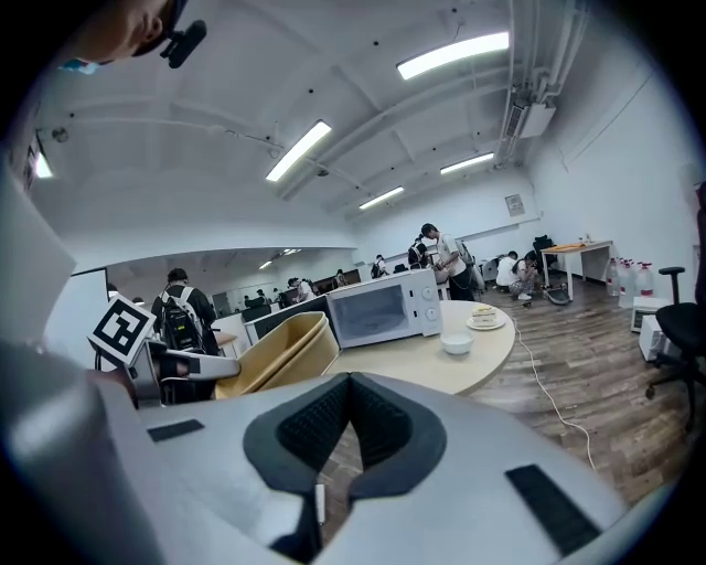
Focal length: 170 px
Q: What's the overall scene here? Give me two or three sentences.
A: This is a spacious white room with long ceiling lights and a wood-look floor, seen through a round fisheye lens. In front are dark gripper jaws, and beyond them a rounded table holds a white microwave, a white bowl and a plate of food, with a tan bin beside it. Several people stand or crouch farther back, and bottles and a rolling chair are off to the right.
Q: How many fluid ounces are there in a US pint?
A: A US pint is 16 US fluid ounces.
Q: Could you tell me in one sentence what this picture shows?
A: A wide-angle view from a gripper shows a table with a white microwave, a bowl and a plate of food, in a large room where several people are busy in the background.
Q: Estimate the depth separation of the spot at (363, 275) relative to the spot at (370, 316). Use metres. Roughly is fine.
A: 5.1
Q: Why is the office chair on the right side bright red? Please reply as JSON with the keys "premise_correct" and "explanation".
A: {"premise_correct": false, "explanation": "The office chair on the right is black, not bright red."}
